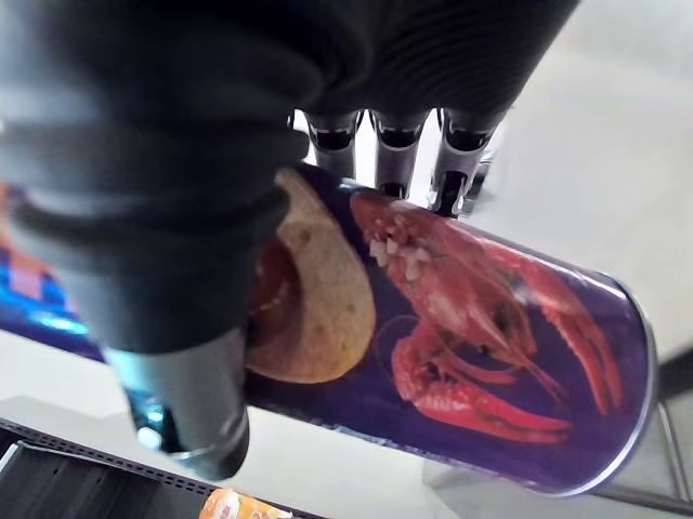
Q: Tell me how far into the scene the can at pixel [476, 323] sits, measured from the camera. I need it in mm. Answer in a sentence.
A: The camera sees the can at pixel [476, 323] at a depth of 93 mm.
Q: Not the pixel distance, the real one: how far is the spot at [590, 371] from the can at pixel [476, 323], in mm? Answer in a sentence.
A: The spot at [590, 371] and the can at pixel [476, 323] are 36 mm apart.
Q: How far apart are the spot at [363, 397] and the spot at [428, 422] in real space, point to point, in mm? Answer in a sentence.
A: The spot at [363, 397] and the spot at [428, 422] are 20 mm apart.
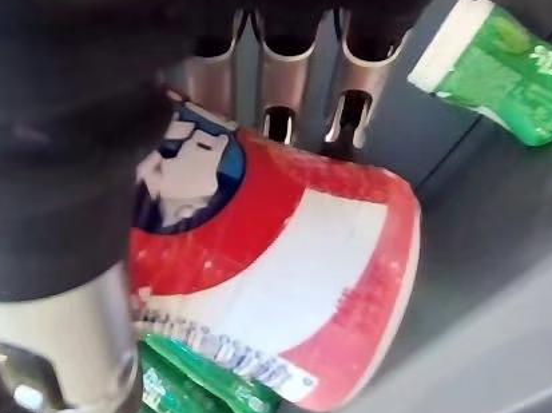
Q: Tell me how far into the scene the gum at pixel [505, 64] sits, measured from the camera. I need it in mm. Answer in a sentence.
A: The camera sees the gum at pixel [505, 64] at a depth of 219 mm.
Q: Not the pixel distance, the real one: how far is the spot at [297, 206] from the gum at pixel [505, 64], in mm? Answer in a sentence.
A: The spot at [297, 206] and the gum at pixel [505, 64] are 178 mm apart.
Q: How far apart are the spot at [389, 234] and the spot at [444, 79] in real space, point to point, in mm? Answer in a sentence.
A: The spot at [389, 234] and the spot at [444, 79] are 164 mm apart.
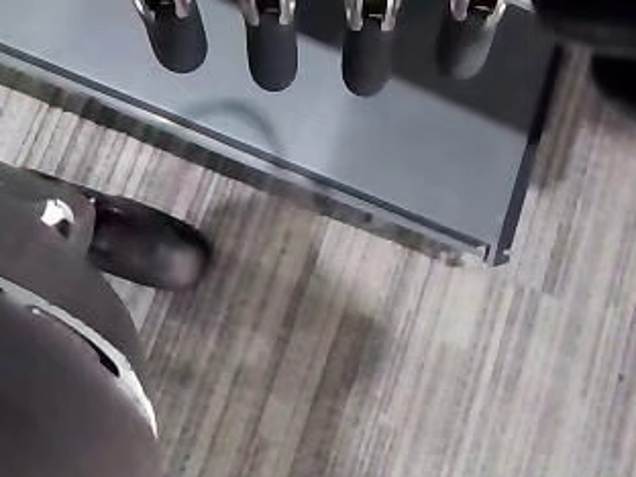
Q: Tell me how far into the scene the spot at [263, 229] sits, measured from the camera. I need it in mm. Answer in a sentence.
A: The camera sees the spot at [263, 229] at a depth of 586 mm.
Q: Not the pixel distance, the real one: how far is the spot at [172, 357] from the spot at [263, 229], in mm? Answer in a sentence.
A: The spot at [172, 357] and the spot at [263, 229] are 142 mm apart.
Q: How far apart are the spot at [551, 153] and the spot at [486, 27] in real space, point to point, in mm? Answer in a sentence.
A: The spot at [551, 153] and the spot at [486, 27] are 547 mm apart.
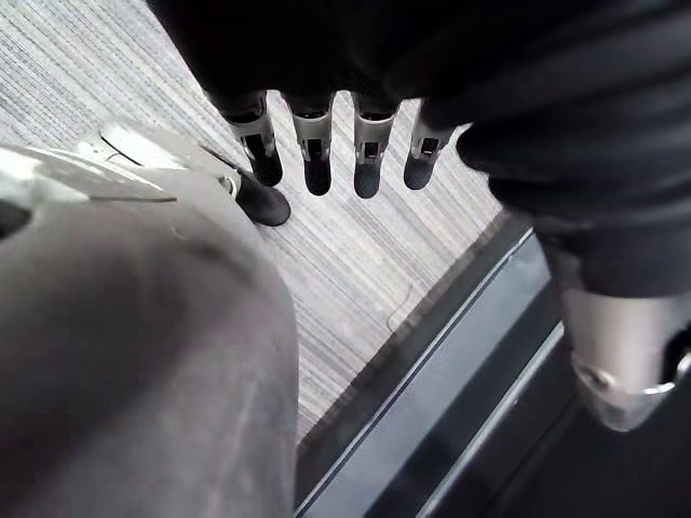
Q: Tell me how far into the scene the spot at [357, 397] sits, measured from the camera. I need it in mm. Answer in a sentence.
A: The camera sees the spot at [357, 397] at a depth of 636 mm.
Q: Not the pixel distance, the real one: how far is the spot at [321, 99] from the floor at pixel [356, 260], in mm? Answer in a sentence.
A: The spot at [321, 99] and the floor at pixel [356, 260] are 527 mm apart.
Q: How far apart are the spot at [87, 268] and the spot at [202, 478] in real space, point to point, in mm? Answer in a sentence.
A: The spot at [87, 268] and the spot at [202, 478] are 67 mm apart.
